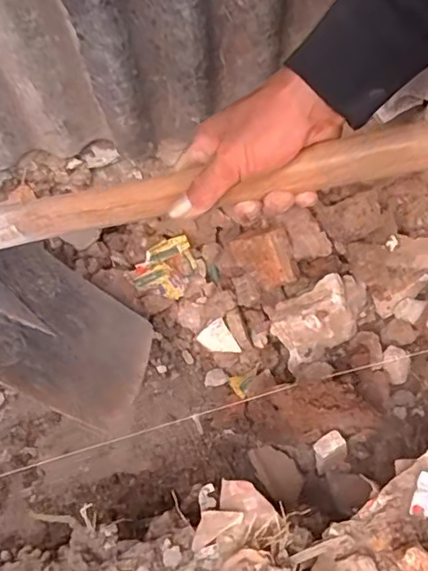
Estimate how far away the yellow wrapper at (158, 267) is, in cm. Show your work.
Opposite edges: (128, 273), (195, 273)
Actual size ≈ 9.0 cm
Apparent size = 195 - 128 = 67 px
Focal length ≈ 530 px
Distance = focal length · actual size / apparent size = 530 · 9.0 / 67 = 71.2 cm
